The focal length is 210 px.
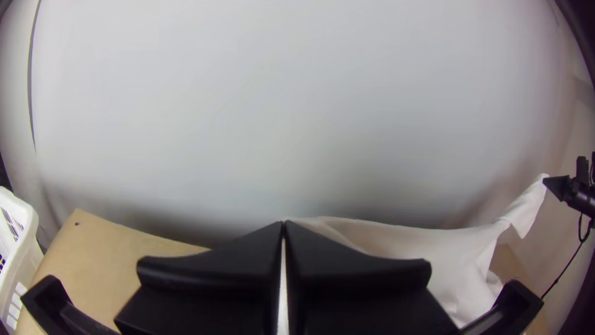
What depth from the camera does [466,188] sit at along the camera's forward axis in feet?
1.290

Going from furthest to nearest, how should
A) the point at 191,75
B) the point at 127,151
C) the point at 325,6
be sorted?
the point at 127,151, the point at 191,75, the point at 325,6

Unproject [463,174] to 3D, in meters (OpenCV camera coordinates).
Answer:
(0.423, 0.006, 0.368)

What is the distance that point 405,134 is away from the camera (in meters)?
0.312

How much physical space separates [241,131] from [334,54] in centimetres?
16.8

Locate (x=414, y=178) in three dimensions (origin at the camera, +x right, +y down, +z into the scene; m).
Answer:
(0.259, 0.014, 0.360)

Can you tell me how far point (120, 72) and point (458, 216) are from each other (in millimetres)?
829

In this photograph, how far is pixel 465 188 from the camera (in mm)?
393

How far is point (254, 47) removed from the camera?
0.239 m

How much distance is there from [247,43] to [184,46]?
0.285ft

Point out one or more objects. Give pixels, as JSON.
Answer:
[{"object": "t-shirt", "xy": [402, 245]}]

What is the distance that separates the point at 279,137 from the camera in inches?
12.01

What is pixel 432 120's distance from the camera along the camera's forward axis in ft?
0.981

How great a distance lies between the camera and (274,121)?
293 millimetres

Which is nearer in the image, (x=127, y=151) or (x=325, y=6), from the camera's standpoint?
(x=325, y=6)

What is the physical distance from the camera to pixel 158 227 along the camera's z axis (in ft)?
1.256

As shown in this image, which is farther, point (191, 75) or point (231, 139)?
point (231, 139)

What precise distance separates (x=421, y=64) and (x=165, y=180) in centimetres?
46.3
